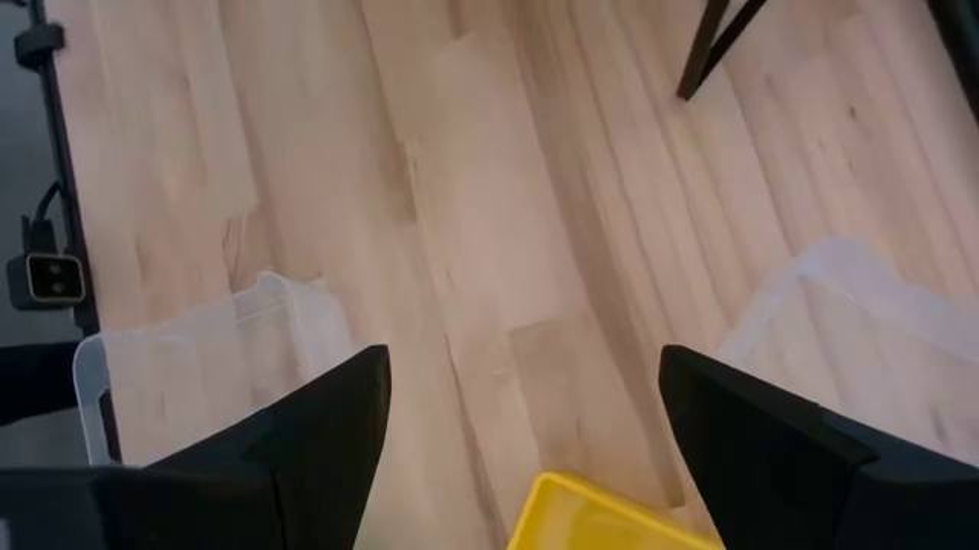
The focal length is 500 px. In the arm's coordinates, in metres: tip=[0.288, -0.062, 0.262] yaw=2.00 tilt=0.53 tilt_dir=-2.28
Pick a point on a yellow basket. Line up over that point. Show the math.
Yellow basket: at (575, 518)
Going straight down, the gripper lands at: (584, 345)
Error right in the picture ≈ -0.008 m
Error up in the picture ≈ -0.125 m
Picture right, in the arm's axes = (cos(yaw), sin(yaw)) = (cos(2.00), sin(2.00)) = (-0.416, 0.909)
Picture up, in the arm's axes = (-sin(yaw), cos(yaw)) = (-0.909, -0.416)
Move = error right × picture right + error up × picture up = -0.008 × (-0.416, 0.909) + (-0.125) × (-0.909, -0.416) = (0.117, 0.045) m
New position = tip + move = (0.288, -0.062) + (0.117, 0.045) = (0.405, -0.017) m
Distance to move = √(0.117² + 0.045²) = 0.125 m
Lined up before the move (within 0.02 m)? 0.125 ≥ 0.02, so no
